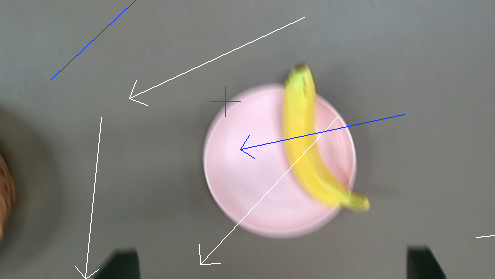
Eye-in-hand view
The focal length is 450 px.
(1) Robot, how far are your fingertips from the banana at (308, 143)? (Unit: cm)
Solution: 40.2 cm
